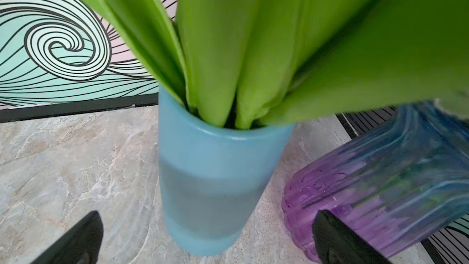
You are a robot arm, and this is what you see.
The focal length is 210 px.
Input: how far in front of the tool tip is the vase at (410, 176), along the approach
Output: About 4 centimeters
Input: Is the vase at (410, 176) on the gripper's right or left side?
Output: Right
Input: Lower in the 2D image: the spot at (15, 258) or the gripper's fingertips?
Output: The spot at (15, 258)
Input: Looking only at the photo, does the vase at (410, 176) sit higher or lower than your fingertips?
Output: Higher
